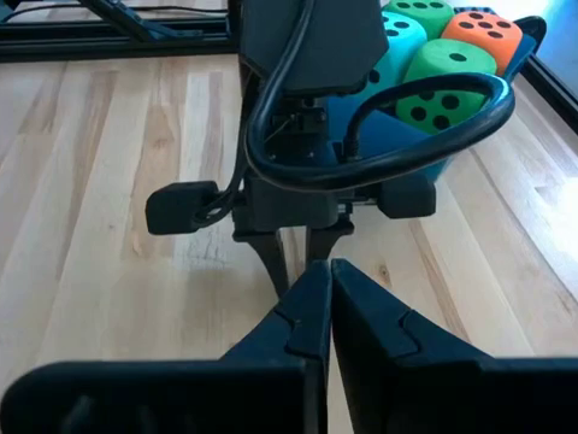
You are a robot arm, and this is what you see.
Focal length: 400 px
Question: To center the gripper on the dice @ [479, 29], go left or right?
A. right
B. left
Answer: A. right

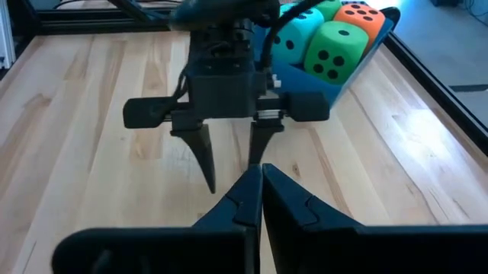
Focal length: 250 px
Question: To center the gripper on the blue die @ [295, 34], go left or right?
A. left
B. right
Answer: B. right

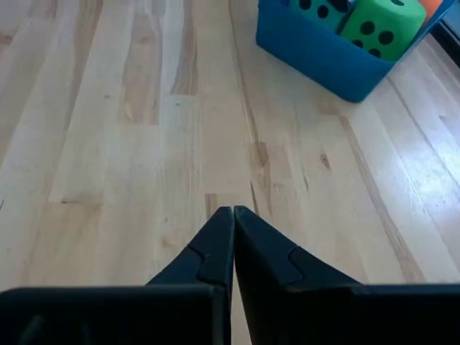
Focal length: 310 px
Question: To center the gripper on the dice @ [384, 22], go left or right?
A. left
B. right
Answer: B. right

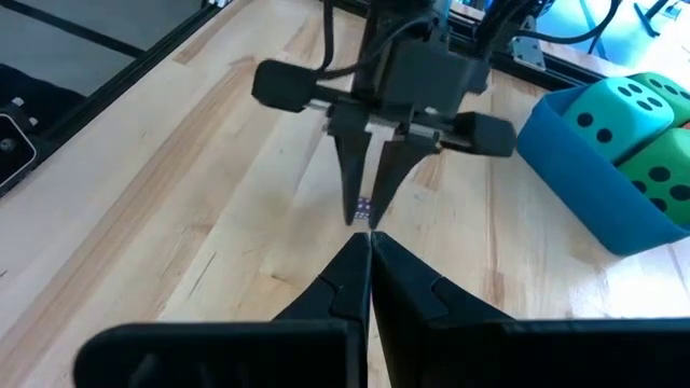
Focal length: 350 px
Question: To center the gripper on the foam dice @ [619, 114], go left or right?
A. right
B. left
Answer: A. right

